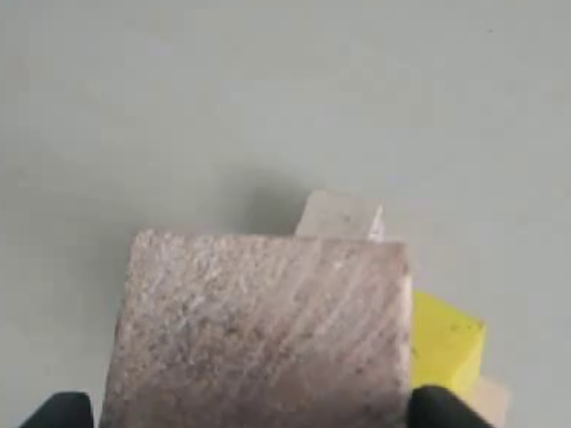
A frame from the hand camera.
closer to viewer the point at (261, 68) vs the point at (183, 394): the point at (183, 394)
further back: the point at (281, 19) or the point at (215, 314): the point at (281, 19)
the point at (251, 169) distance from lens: 47.1 centimeters
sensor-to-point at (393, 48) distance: 49.1 centimeters
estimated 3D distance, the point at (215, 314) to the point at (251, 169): 36.1 centimeters
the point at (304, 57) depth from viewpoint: 50.5 centimeters
